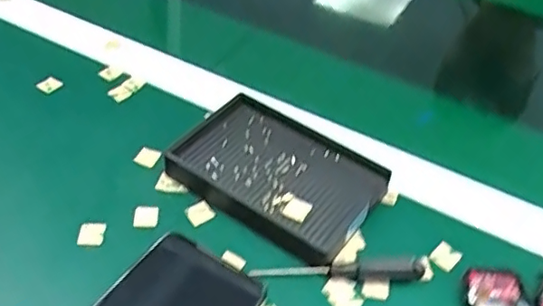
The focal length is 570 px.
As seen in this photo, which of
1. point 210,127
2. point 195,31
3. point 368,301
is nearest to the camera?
point 368,301

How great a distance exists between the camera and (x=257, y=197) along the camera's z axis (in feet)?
1.273

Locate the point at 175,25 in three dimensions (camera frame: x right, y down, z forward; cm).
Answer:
(-18.7, -24.7, 110.5)

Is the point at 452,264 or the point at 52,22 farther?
the point at 52,22

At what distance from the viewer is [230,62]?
1.304m

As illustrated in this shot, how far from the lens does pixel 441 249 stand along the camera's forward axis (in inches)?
14.95

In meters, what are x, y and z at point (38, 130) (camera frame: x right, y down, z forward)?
(-0.199, -0.019, 0.487)

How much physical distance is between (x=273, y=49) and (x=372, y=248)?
1059mm

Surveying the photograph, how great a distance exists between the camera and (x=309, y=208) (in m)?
0.382

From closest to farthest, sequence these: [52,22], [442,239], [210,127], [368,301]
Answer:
[368,301] < [442,239] < [210,127] < [52,22]

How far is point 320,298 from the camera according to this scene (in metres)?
0.351

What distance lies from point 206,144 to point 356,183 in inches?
4.36

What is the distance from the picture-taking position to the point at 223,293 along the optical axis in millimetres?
369

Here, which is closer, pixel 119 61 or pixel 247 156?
pixel 247 156

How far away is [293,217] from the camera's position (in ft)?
1.237

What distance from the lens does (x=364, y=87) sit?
1.554 meters

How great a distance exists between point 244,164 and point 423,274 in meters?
0.142

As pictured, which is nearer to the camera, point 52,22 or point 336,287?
point 336,287

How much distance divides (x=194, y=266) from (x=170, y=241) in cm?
2.2

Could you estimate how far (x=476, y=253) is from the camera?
37.6 cm

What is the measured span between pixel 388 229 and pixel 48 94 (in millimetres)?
300

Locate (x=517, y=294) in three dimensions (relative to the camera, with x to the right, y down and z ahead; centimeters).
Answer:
(15.1, 8.7, 35.0)

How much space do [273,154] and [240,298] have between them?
4.16 inches
